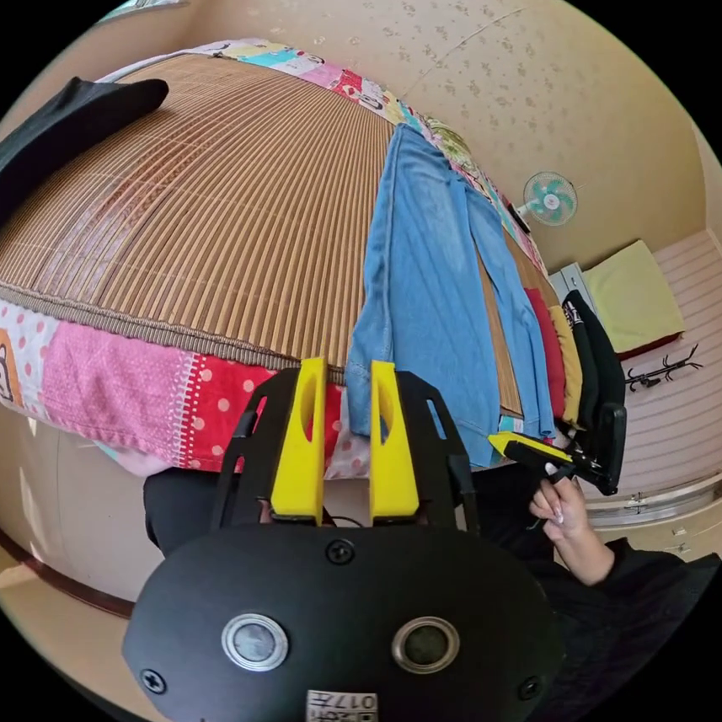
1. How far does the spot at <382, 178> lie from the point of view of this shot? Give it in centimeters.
~37.5 cm
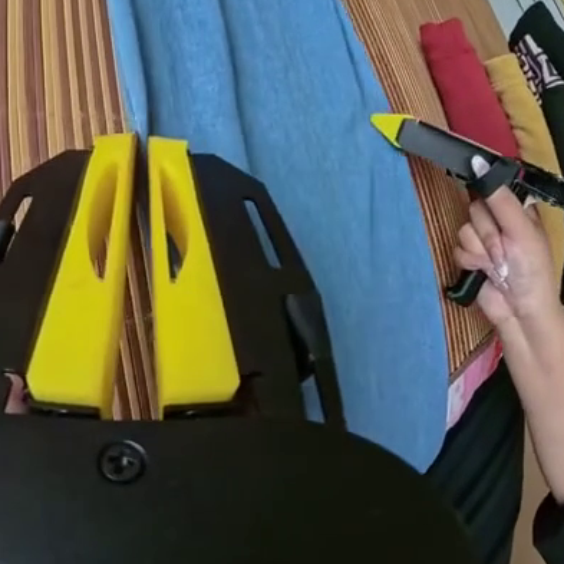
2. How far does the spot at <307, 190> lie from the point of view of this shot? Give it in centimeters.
~27.1 cm
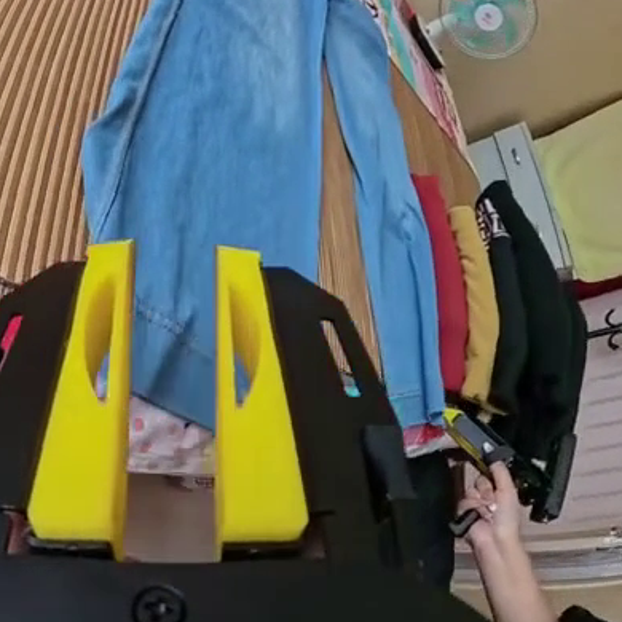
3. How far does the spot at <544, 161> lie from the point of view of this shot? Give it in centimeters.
~268.5 cm
